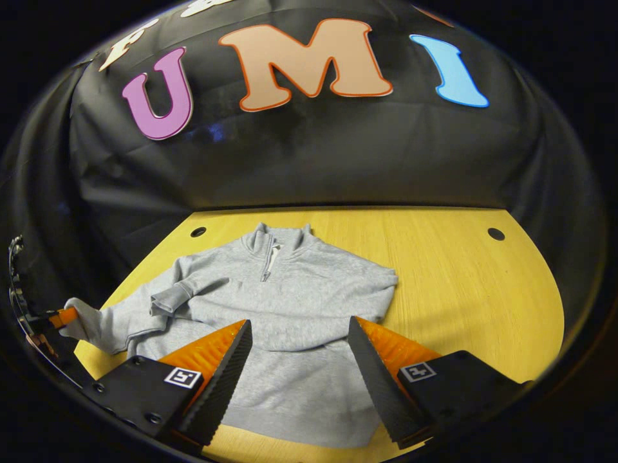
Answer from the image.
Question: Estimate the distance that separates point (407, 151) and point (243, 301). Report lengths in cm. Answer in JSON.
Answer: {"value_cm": 51.4}

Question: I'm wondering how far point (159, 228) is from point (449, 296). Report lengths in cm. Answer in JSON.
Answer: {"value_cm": 93.7}

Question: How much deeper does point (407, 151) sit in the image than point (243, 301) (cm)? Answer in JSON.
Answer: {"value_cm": 10.3}

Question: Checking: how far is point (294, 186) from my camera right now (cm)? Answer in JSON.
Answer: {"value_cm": 54.7}

